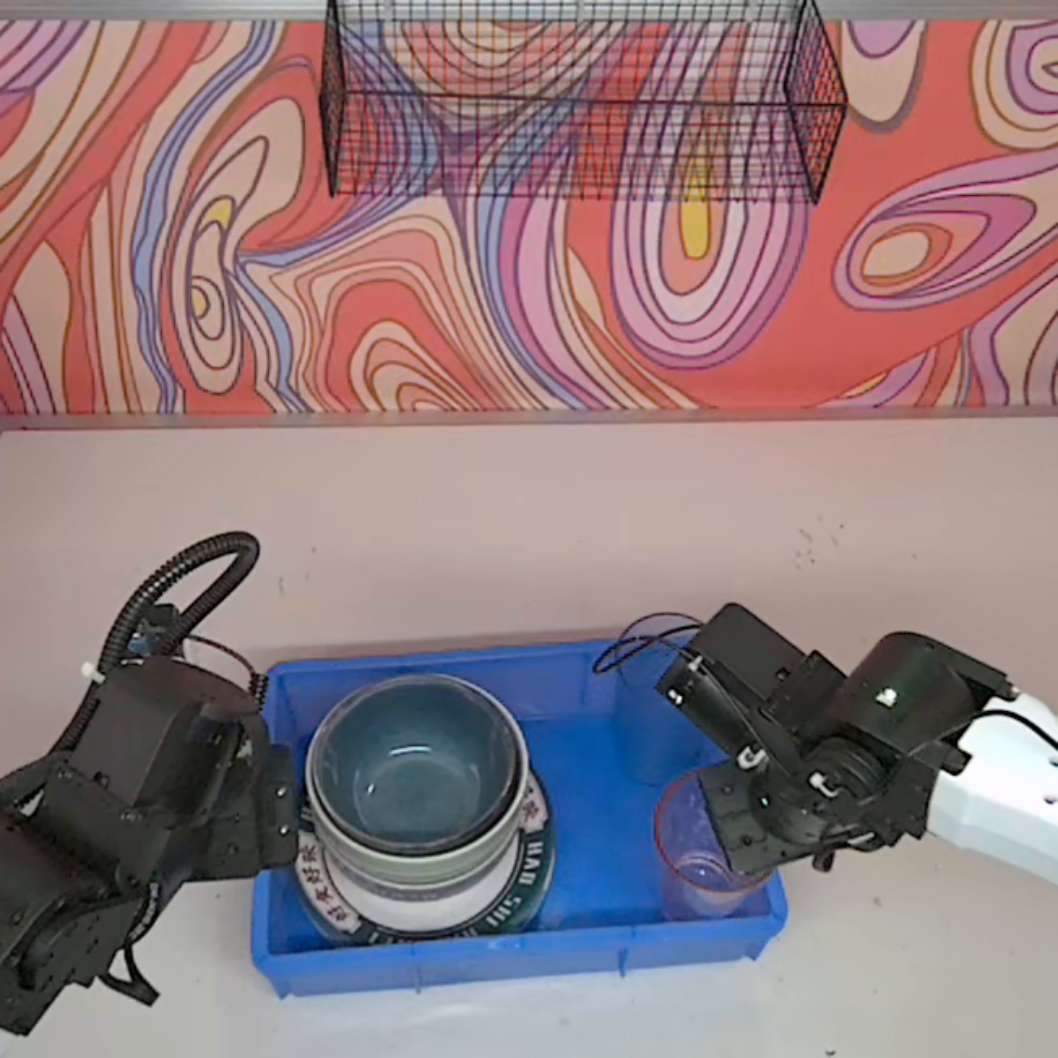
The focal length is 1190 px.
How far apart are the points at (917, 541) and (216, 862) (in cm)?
77.9
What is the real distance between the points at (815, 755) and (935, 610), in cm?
60.1
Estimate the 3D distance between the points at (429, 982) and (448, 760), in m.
0.157
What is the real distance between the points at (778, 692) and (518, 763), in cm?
27.5
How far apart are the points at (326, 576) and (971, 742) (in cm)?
69.4
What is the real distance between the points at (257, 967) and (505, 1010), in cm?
19.1
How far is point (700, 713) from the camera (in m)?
0.629
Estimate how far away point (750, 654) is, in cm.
61.2
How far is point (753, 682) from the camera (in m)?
0.602
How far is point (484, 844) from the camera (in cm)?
78.9
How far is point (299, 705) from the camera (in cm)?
95.2
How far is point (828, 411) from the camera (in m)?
1.291
